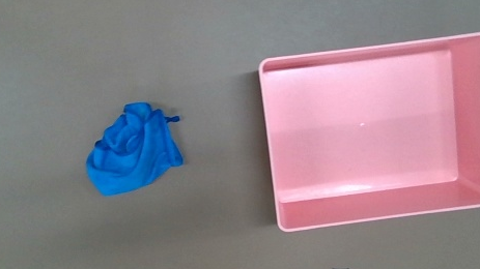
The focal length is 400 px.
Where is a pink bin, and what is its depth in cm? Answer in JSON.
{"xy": [384, 130], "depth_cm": 63.3}
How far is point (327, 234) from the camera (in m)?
0.656
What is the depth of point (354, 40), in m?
0.617
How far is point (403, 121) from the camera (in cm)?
63.1
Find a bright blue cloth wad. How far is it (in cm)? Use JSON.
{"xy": [137, 150], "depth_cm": 62.2}
